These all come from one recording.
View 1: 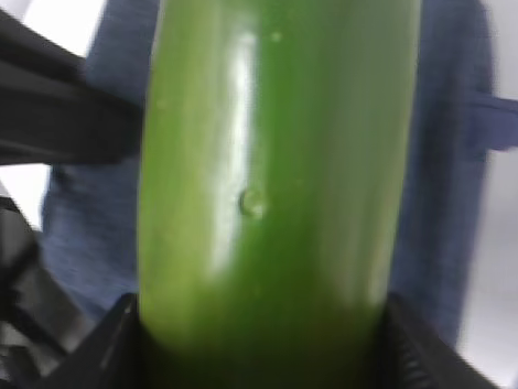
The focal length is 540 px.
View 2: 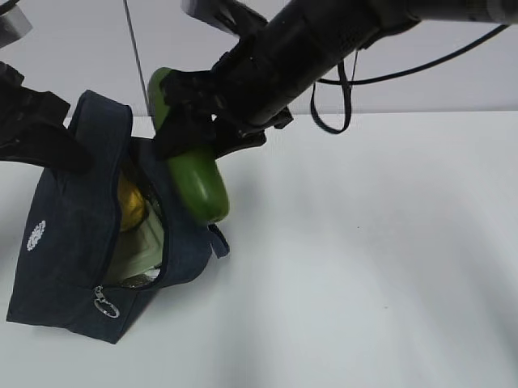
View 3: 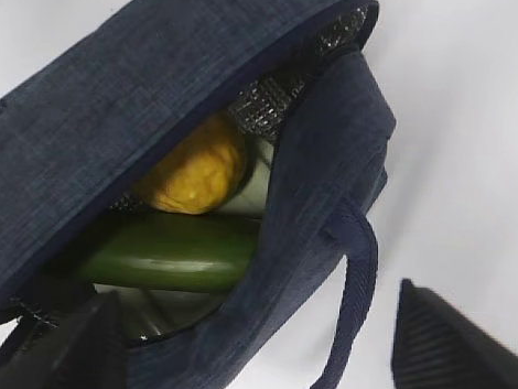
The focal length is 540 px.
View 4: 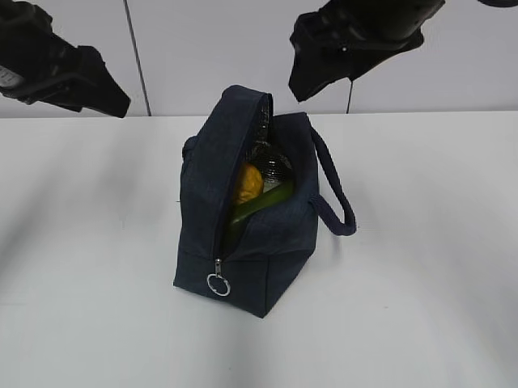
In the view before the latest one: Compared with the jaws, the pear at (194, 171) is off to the left.
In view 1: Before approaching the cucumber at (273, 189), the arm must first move 2 mm right and 42 mm up.
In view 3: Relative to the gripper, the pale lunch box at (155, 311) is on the left.
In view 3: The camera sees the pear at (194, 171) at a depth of 269 mm.
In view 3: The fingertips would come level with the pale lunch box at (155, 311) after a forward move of 145 mm.
